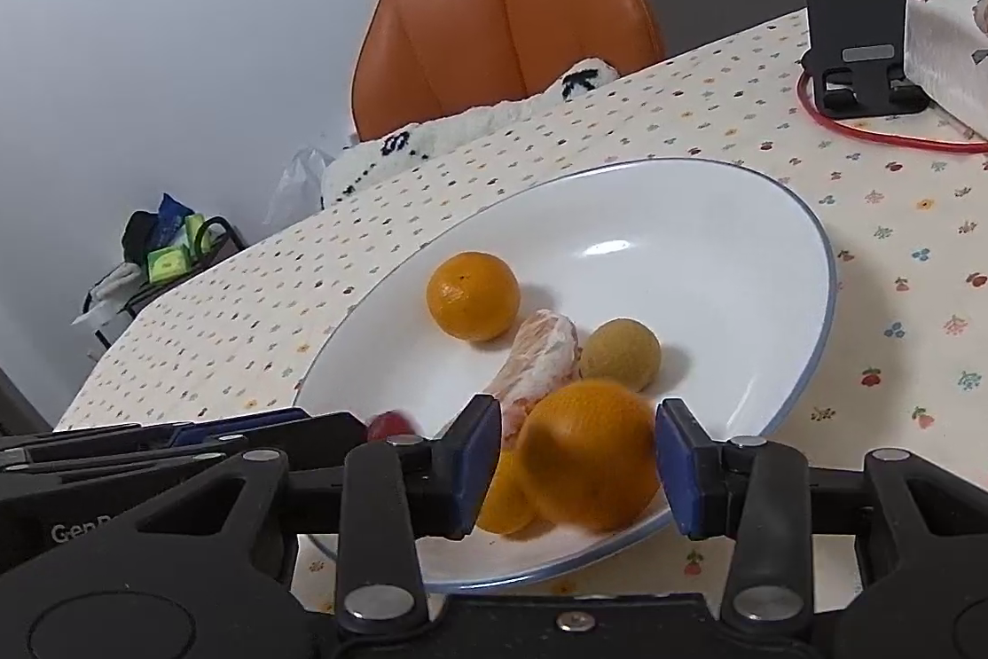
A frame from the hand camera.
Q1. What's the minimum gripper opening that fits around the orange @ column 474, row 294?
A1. Best guess: 40 mm.

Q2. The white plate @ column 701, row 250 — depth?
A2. 257 mm or so.

